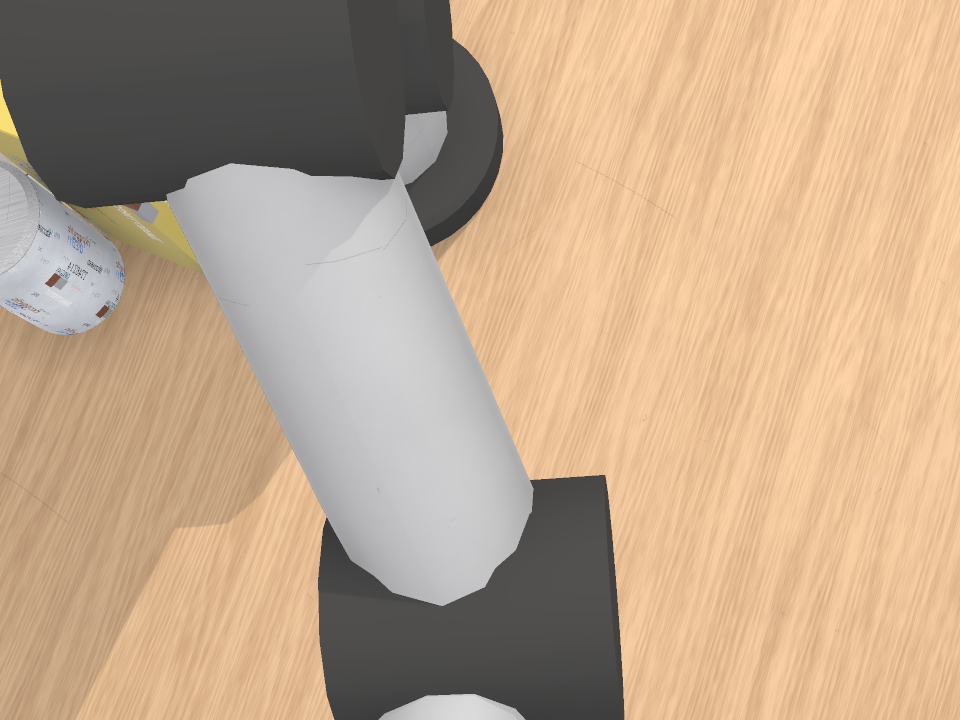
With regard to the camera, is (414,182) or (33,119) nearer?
(33,119)

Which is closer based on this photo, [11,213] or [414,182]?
[11,213]

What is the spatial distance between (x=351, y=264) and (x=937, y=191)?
0.421m

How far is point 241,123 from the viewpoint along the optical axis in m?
0.419

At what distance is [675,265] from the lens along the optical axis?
0.756 m

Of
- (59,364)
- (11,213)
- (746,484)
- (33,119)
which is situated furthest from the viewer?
(59,364)

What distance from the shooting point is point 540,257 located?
2.516ft

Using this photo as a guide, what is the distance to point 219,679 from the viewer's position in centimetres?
73.7

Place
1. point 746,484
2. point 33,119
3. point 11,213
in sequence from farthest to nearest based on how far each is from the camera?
1. point 746,484
2. point 11,213
3. point 33,119

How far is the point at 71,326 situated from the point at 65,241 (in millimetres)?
77

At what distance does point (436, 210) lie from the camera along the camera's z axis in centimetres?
74.4

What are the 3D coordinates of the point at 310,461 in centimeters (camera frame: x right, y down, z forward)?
(-6.2, 3.7, 49.4)

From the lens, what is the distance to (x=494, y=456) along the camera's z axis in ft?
1.652

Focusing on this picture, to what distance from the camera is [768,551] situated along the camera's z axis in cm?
71.5

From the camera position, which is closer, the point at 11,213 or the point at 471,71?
the point at 11,213

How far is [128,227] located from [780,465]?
1.236ft

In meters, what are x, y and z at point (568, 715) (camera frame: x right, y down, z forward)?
(0.034, 0.136, 0.515)

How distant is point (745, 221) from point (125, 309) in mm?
363

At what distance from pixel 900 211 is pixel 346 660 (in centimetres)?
41.8

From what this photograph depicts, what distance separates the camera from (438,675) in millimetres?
507

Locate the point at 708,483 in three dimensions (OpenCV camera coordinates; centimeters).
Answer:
(12.3, 6.7, 72.7)

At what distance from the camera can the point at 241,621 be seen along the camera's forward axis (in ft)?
2.437

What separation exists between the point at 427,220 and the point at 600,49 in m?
0.152
